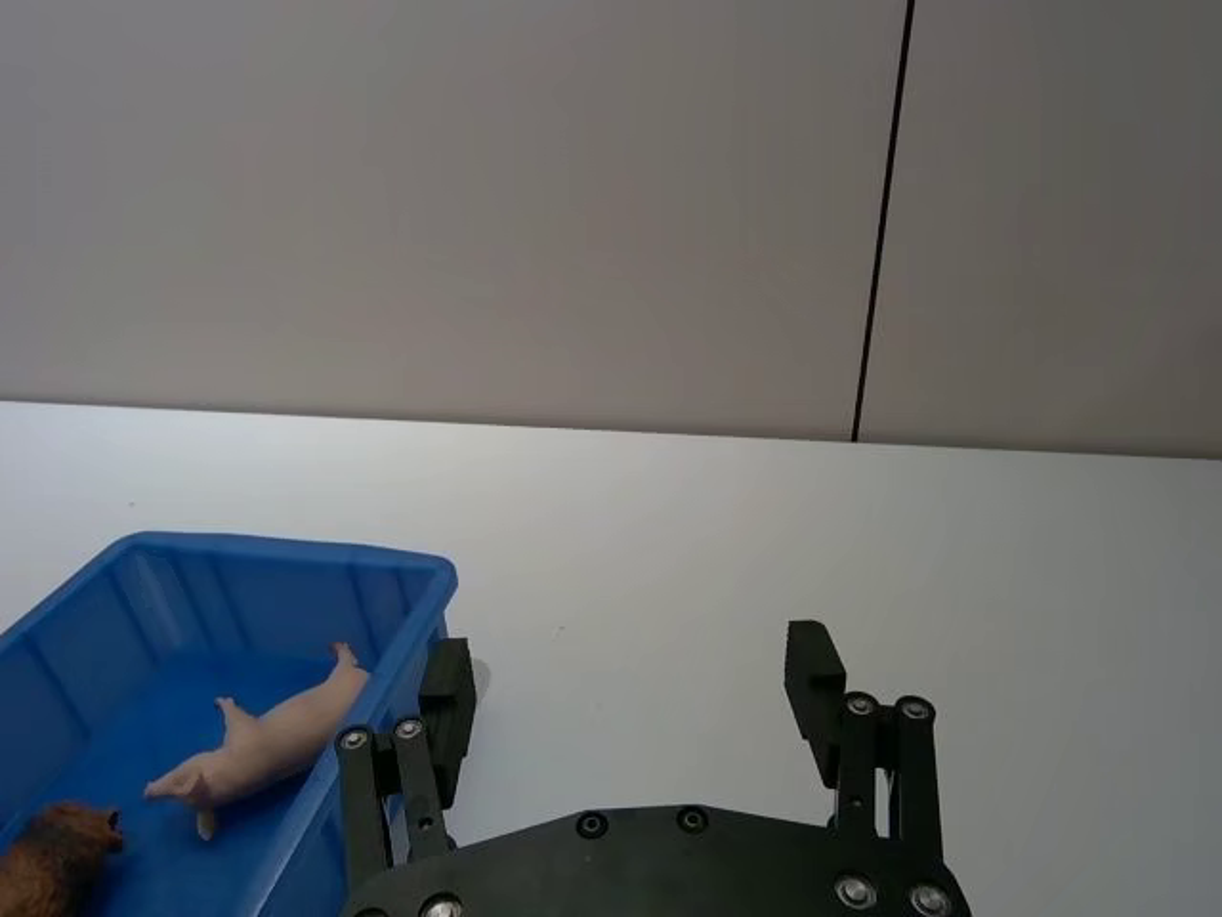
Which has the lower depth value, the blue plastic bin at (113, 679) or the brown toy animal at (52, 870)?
Going with the brown toy animal.

